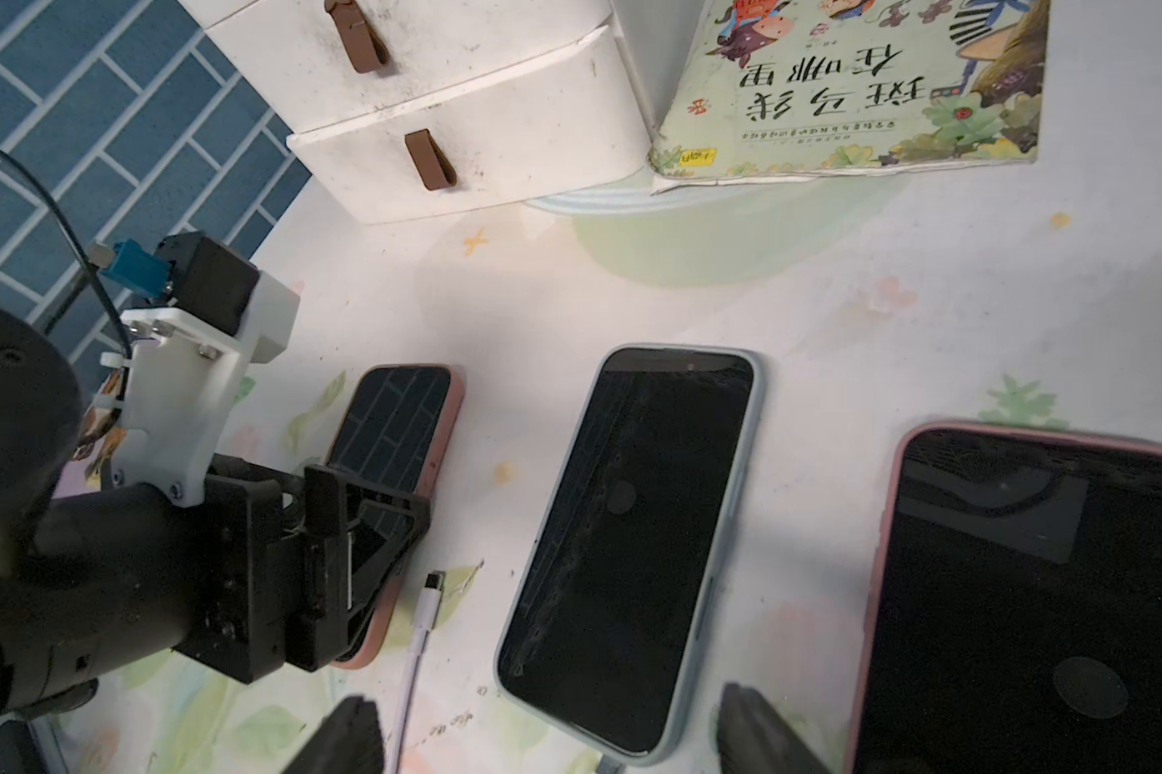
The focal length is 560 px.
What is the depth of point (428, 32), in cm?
29.8
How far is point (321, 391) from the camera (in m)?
0.383
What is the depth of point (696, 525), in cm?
21.3
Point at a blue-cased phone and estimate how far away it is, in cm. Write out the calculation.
Position in the image: (627, 541)
Opposite edges: (543, 524), (720, 568)
Apparent size = √((720 − 543)² + (568 − 524)²) = 182 px
Real size ≈ 7.3 cm
Distance from the camera = focal length × real size ÷ apparent size = 560 × 7.3 ÷ 182 = 22.5 cm
